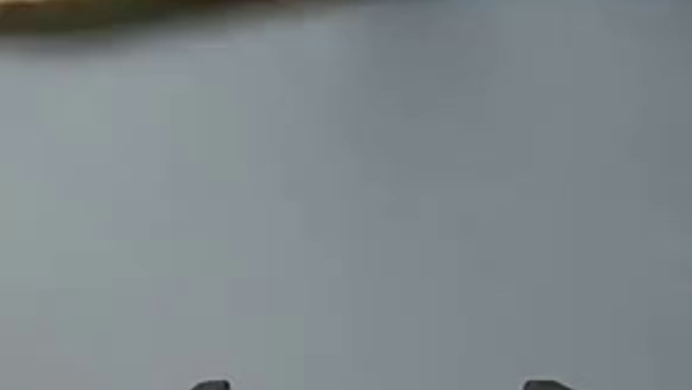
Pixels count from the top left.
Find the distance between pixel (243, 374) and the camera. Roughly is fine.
0.37 meters
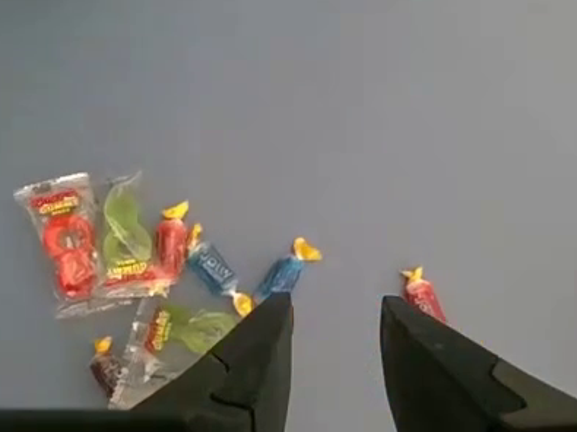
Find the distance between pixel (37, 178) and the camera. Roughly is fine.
0.26 meters
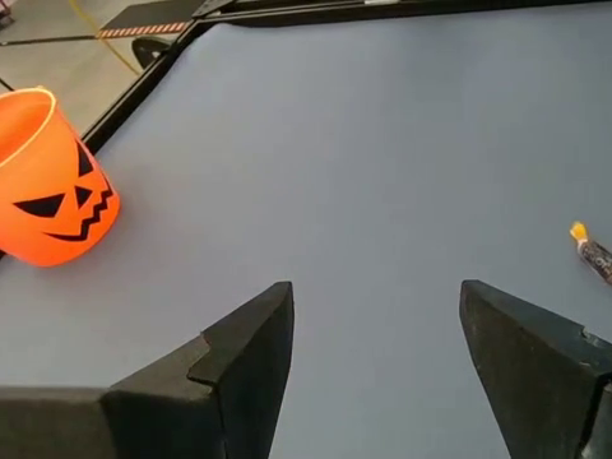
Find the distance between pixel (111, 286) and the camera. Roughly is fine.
0.39 meters
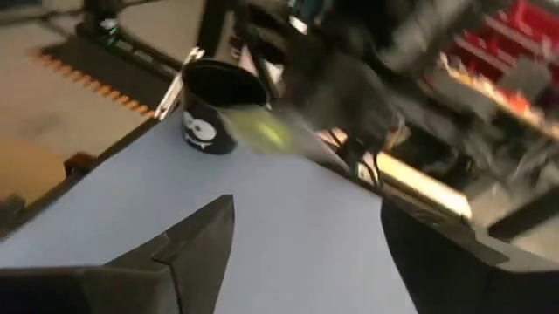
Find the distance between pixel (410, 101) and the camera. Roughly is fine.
0.17 meters
